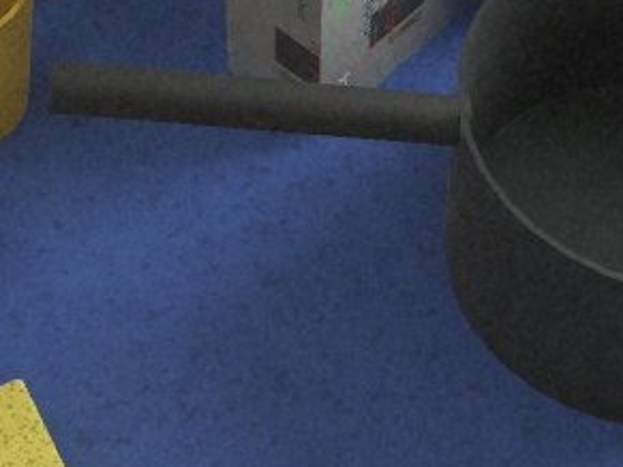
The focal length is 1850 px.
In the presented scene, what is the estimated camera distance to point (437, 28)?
937 millimetres

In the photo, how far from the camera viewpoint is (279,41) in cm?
86.9

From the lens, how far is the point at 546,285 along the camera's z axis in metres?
0.76

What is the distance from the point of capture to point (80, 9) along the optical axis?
3.099 feet

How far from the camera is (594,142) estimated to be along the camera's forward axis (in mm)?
898

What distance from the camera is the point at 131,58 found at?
928 mm
